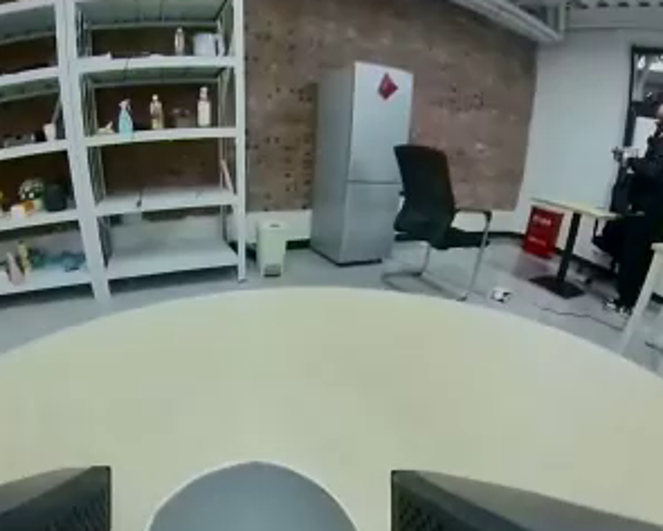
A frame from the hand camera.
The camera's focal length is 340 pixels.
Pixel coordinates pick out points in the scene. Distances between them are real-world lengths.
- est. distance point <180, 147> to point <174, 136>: 0.67 metres
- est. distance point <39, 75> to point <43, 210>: 0.84 metres
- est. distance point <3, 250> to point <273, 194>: 2.34 metres
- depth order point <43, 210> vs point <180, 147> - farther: point <180, 147>
